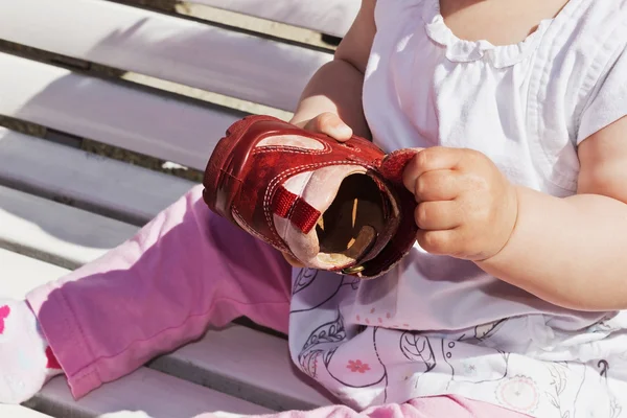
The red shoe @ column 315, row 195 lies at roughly 72.0 cm from the camera.
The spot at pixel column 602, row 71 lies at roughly 74.1 cm from the camera.
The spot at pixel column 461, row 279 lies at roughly 79.7 cm from the camera.
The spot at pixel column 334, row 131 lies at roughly 77.7 cm from the camera.
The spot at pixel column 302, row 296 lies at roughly 86.7 cm from the camera.
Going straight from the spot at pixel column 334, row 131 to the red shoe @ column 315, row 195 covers 6.8 cm.
